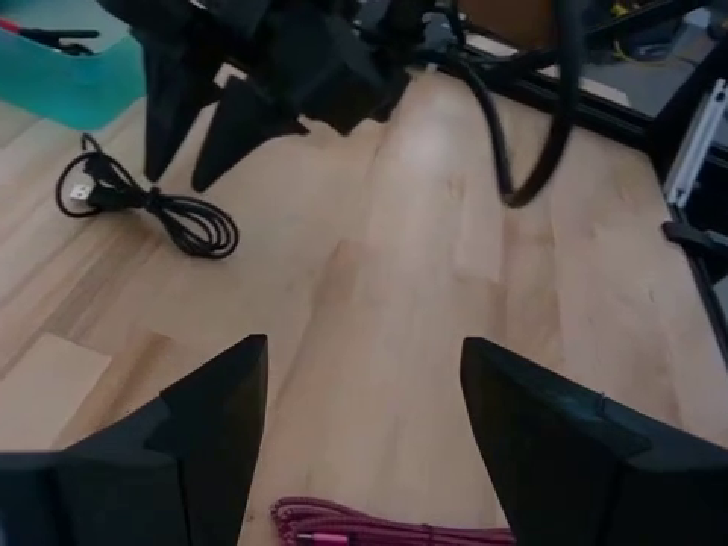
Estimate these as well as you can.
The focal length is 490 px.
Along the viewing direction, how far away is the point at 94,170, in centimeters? It's 31.7 cm away.
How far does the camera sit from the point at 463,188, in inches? Somewhere near 19.2 in.
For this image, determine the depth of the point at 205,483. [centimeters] I'd estimate 6.5 cm.
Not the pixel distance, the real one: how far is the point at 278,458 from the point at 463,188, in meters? Roughly 0.325 m in a straight line.
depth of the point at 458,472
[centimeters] 28.9 cm or so.
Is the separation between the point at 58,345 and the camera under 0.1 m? No.
